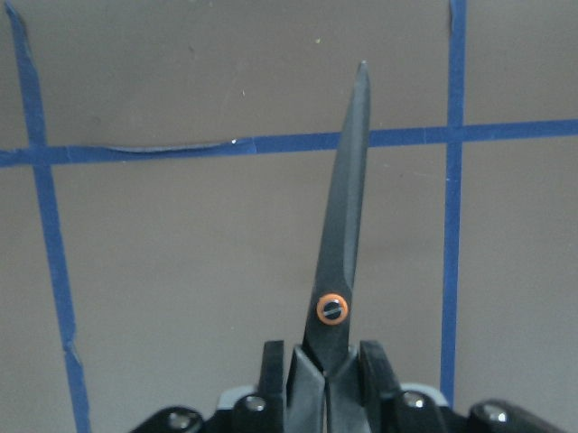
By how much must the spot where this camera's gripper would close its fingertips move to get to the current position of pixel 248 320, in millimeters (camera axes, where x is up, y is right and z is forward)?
(-7, -38, 101)

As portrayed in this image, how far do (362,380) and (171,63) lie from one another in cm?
18.8

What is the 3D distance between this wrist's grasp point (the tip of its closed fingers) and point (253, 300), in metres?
0.11

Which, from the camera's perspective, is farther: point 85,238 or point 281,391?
point 85,238

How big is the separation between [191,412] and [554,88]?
10.65 inches

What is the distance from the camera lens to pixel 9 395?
254mm

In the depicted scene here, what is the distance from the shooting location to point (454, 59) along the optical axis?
0.25 meters

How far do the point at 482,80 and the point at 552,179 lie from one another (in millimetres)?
79

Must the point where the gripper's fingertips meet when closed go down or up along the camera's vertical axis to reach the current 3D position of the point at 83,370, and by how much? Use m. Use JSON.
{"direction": "down", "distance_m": 0.037}

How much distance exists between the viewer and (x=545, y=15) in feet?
0.81

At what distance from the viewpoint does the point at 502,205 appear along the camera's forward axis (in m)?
0.27

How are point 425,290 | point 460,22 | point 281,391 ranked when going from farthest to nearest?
point 425,290
point 460,22
point 281,391

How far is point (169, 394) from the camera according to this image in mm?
265

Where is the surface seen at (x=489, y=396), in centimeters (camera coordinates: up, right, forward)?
(-12.5, 13.7, 29.0)

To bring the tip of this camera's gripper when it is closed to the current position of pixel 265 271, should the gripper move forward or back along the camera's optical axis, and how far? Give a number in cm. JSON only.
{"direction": "forward", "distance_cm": 9.7}

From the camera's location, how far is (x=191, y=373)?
26.4 cm

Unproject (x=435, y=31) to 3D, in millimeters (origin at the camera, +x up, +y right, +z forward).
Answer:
(107, 84, 242)

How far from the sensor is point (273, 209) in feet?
0.82

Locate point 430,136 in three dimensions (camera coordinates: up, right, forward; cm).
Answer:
(4.8, 8.4, 25.3)

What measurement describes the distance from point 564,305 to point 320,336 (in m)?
0.22

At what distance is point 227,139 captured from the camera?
0.24m

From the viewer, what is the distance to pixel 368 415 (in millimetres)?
141

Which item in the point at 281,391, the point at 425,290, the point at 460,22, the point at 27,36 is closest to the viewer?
the point at 281,391

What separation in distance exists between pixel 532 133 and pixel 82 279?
28.6 cm

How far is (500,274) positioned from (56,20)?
0.990 feet

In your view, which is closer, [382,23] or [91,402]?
[382,23]
